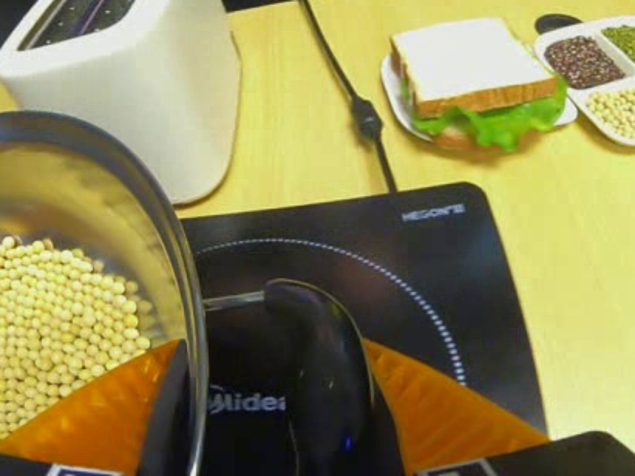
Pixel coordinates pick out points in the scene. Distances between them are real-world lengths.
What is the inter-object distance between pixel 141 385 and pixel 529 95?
0.319m

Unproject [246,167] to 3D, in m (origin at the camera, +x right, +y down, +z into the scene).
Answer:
(-0.056, -0.062, 0.383)

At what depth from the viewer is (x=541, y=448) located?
0.080m

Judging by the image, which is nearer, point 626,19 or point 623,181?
point 623,181

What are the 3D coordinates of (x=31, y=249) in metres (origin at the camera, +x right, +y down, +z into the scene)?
(-0.151, 0.014, 0.235)

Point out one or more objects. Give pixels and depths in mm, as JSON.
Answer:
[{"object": "black induction cooktop", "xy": [421, 255], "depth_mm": 268}, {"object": "divided tray", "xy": [629, 79], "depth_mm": 337}, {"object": "sandwich plate", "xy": [478, 79], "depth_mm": 324}, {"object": "white toaster", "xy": [121, 54], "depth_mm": 248}]

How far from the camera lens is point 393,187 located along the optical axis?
0.330m

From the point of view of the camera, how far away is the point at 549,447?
0.080 m

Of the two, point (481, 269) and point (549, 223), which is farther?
point (549, 223)

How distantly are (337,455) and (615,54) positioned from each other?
17.24 inches

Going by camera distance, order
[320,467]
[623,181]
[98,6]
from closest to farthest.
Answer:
[320,467]
[98,6]
[623,181]

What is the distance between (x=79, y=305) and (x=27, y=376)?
0.050 metres

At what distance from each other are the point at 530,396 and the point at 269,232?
0.590ft

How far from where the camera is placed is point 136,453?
0.288 ft

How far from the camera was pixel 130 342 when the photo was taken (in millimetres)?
207

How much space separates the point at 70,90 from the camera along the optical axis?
0.864 ft

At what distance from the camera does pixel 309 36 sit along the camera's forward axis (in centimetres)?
47.4

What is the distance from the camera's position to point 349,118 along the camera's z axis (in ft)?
1.300
